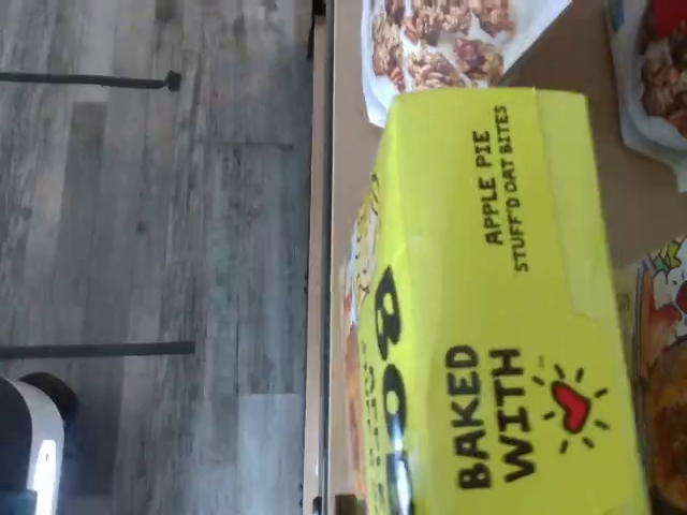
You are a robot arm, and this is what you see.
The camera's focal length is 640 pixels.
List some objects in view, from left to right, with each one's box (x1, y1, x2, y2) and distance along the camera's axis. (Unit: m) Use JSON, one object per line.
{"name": "white nut snack bag", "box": [362, 0, 571, 127], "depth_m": 0.265}
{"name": "white nut snack bag", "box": [608, 0, 687, 191], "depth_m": 0.304}

